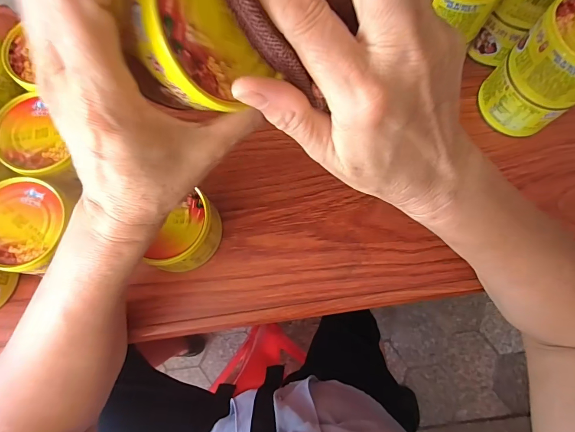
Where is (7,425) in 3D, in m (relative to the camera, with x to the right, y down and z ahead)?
(-0.183, 0.138, 0.214)

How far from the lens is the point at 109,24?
0.380 feet

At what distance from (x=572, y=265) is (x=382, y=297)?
0.14m

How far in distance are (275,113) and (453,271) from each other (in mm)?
234

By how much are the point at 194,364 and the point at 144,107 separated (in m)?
1.05

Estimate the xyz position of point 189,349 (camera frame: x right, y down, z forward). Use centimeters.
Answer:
(-28.4, 39.0, 94.7)

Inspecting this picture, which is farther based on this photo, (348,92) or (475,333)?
(475,333)

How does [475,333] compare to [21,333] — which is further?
[475,333]

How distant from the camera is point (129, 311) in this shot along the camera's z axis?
0.911ft

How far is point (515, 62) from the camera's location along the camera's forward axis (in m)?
0.28

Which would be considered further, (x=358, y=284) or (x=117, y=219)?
(x=358, y=284)

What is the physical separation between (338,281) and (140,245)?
16.7 cm

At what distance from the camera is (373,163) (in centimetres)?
16.0

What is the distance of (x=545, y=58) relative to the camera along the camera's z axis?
25.7cm

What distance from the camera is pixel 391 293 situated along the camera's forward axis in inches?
11.31

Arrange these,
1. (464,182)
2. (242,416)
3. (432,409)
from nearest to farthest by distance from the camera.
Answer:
(464,182) → (242,416) → (432,409)

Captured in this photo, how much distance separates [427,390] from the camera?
1.01m

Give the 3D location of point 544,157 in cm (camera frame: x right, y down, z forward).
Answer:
(25.8, -5.7, 32.6)

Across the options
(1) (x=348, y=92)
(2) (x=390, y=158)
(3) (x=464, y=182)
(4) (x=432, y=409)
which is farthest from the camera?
(4) (x=432, y=409)

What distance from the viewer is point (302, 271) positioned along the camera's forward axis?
290 millimetres

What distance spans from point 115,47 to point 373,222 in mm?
239

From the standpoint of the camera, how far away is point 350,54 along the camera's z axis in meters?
0.13

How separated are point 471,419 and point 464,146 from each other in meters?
1.14
